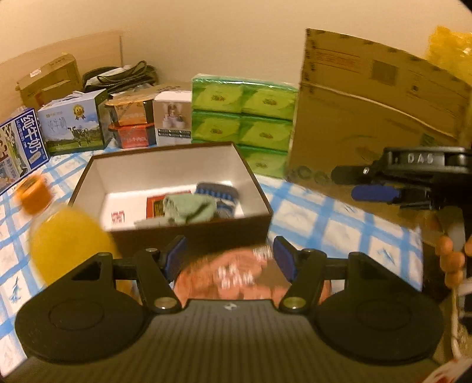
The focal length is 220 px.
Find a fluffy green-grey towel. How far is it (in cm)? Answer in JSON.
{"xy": [184, 208], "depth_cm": 37.8}
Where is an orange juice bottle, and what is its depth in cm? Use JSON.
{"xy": [64, 237], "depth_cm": 13.4}
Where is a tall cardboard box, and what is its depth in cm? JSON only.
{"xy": [368, 96], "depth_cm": 35.7}
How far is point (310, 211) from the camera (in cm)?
48.7
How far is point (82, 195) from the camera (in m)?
0.362
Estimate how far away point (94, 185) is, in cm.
43.2
